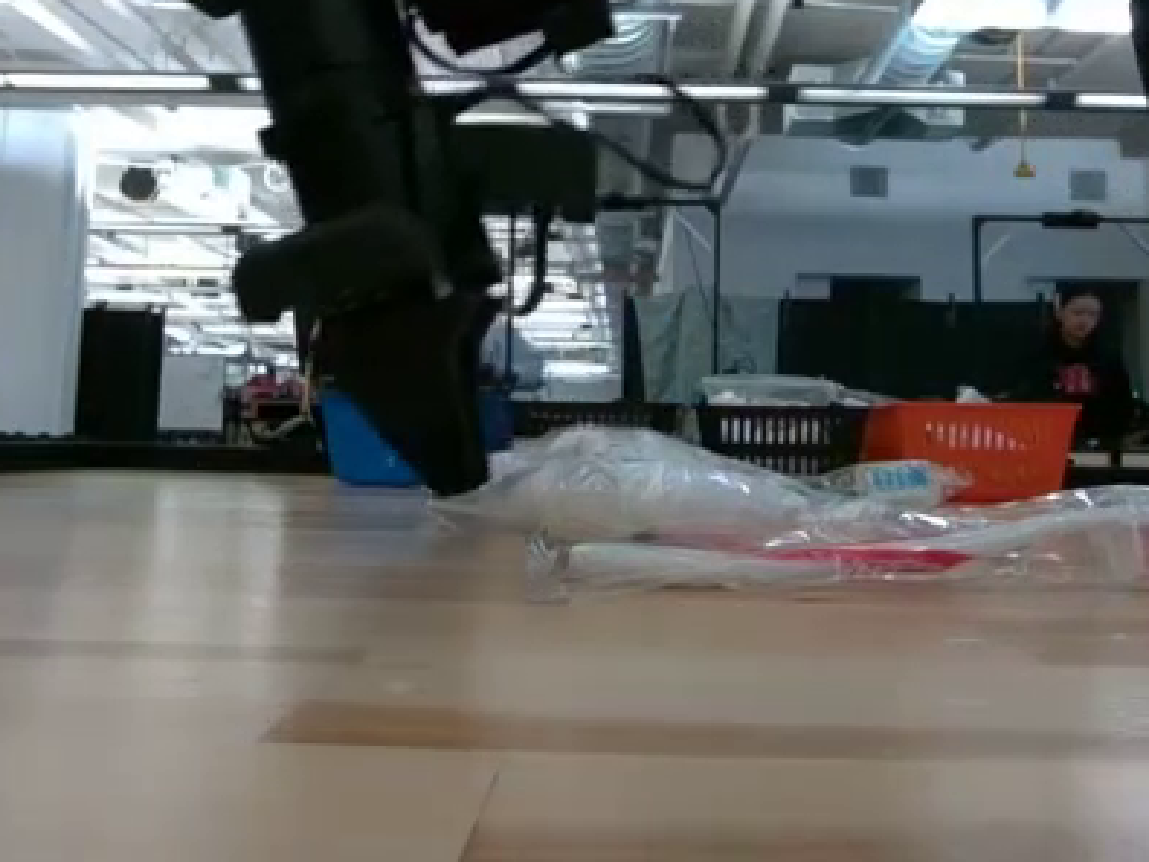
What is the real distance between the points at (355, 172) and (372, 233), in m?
0.074
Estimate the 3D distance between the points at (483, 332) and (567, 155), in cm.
8.7
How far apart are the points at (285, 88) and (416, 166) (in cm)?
5.4
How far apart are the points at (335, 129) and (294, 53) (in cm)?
2.9
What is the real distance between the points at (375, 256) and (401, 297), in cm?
4.3
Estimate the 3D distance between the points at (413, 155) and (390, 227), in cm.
7.2
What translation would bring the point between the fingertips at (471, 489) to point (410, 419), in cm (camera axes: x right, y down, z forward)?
-1.6, -2.9, -3.1
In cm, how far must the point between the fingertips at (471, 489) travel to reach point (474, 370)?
4.8
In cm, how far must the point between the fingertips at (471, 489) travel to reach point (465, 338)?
6.0
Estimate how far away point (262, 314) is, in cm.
26.0
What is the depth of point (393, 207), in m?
0.261
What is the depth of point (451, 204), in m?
0.322
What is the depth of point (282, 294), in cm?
26.0
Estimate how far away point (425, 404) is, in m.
0.324
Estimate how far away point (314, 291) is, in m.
0.260
